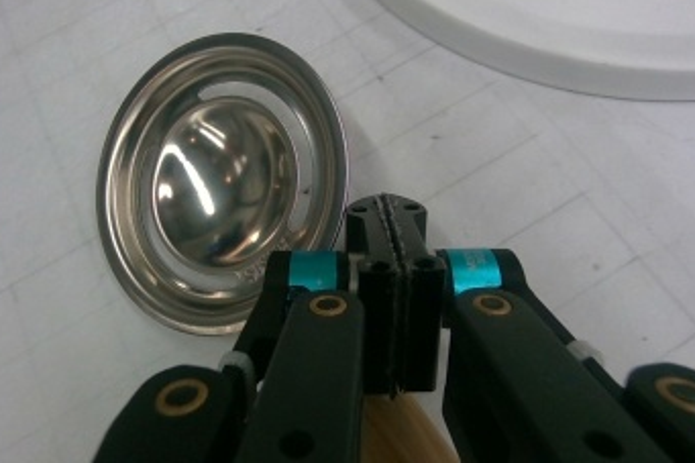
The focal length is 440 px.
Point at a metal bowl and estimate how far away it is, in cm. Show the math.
Position in the image: (223, 172)
Edge pixels: (113, 271), (323, 83)
Size in the image = √((323 - 113)² + (271 - 83)²) = 282 px
True size ≈ 7.2 cm
Depth = focal length × true size / size in the image = 440 × 7.2 / 282 = 11.2 cm
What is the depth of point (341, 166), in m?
0.11
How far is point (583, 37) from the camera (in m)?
0.11
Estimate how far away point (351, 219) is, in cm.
9.0
